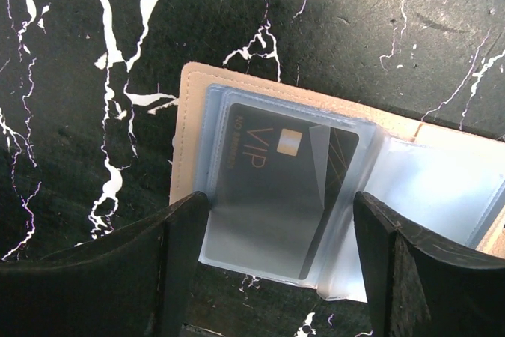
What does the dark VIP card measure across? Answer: Maybe 5.5 centimeters.
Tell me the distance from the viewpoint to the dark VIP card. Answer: Maybe 14.1 centimeters.
